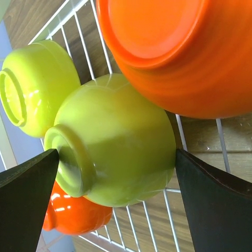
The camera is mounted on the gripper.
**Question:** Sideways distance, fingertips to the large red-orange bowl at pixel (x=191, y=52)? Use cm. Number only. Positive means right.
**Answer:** +2.9

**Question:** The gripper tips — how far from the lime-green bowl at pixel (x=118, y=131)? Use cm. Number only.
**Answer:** 2.7

